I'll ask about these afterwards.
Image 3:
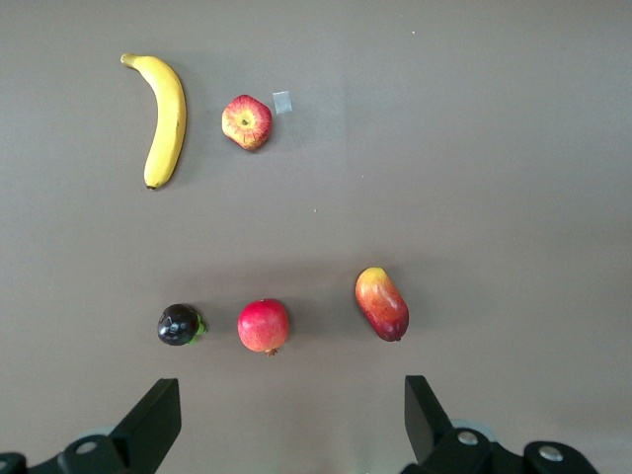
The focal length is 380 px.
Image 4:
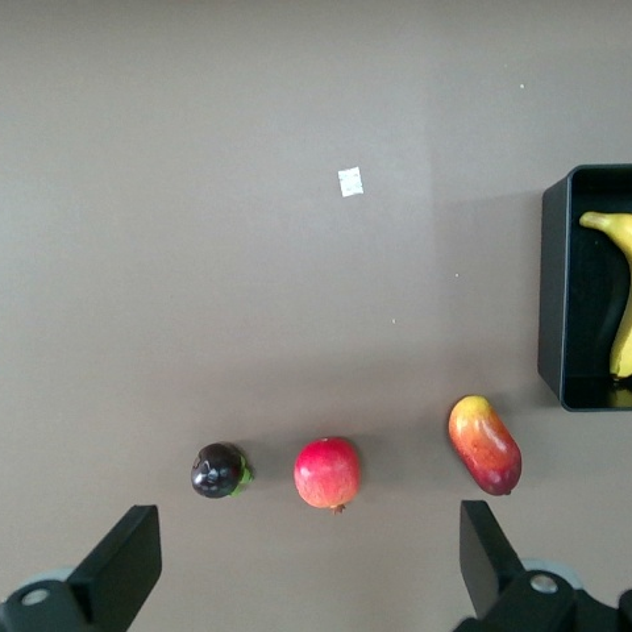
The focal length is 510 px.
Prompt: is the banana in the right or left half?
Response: right

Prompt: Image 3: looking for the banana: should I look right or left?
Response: left

